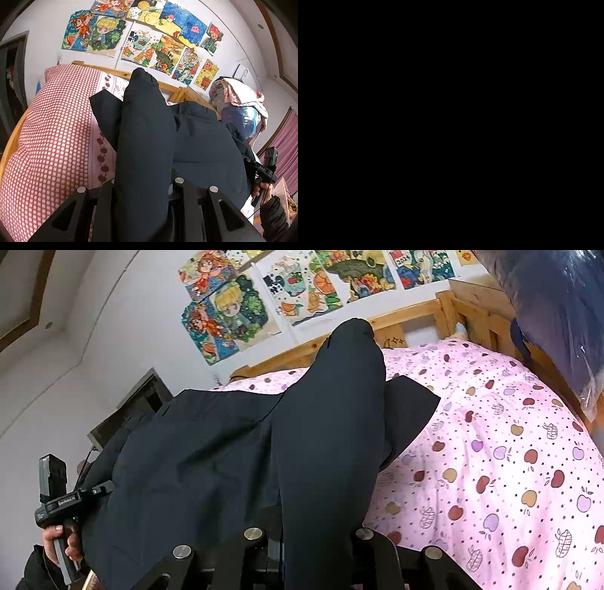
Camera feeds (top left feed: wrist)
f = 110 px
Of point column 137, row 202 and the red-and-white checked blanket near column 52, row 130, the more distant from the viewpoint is the red-and-white checked blanket near column 52, row 130.
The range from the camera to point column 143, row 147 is 9.0cm.
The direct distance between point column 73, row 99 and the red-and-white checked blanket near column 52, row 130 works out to 11.5cm.
